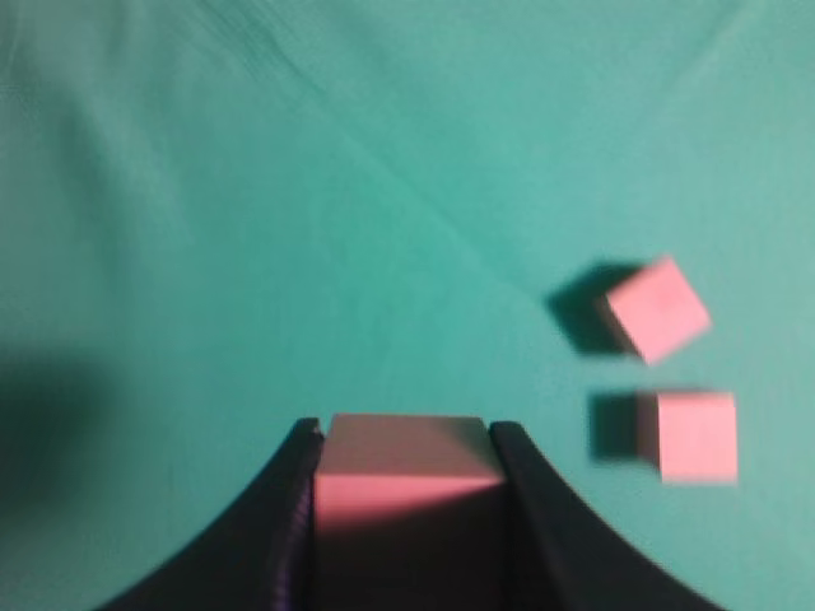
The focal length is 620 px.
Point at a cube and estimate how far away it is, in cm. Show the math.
Location: (685, 435)
Edge pixels: (688, 392), (688, 481)
Apparent span = 481 − 392 = 89 px
Physical span ≈ 3.5 cm
Depth = focal length × physical span / apparent span = 620 × 3.5 / 89 = 24.4 cm
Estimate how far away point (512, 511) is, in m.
0.090
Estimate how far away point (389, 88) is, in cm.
29.2
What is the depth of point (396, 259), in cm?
28.6
